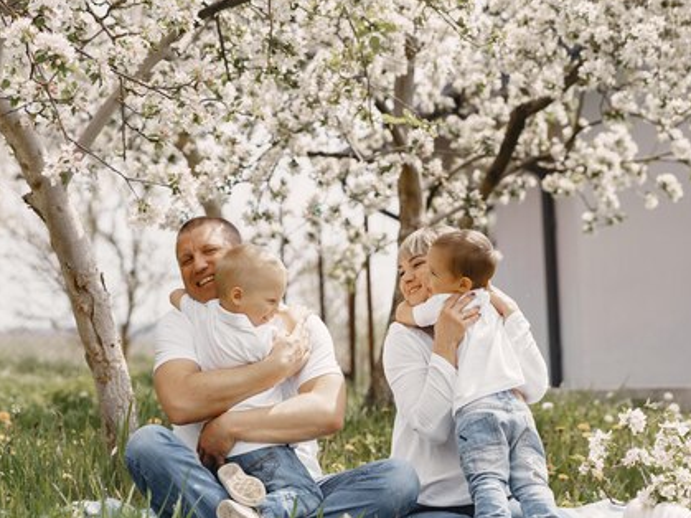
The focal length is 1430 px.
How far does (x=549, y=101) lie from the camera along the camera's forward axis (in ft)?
32.2

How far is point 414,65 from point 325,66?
2.55 m

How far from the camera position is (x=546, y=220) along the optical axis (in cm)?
1436

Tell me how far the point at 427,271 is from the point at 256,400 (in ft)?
2.67

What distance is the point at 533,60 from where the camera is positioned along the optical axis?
9.35 metres

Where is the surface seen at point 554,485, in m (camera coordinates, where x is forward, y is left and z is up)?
(6.78, -1.00, -1.08)

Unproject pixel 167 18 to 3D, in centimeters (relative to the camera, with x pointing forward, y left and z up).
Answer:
(576, 71, 96)

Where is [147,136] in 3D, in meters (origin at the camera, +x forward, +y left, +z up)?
(6.21, 0.85, 0.53)

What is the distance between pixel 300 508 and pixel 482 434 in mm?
683

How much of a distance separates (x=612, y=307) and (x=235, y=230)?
8713mm

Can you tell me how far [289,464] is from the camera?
5.06m

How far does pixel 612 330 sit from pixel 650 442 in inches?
247

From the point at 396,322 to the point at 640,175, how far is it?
605 cm

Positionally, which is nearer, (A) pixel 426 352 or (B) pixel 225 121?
(A) pixel 426 352

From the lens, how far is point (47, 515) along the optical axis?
4.58 meters

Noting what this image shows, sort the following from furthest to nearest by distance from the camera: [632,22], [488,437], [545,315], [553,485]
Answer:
[545,315]
[632,22]
[553,485]
[488,437]

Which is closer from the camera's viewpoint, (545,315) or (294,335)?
(294,335)

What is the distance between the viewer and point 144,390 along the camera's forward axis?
30.9 feet

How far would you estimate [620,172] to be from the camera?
10956mm

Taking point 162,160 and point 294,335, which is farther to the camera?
point 162,160

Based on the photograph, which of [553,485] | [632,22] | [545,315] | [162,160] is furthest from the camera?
[545,315]

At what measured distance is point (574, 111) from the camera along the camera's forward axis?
11.0m

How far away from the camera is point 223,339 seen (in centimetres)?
512
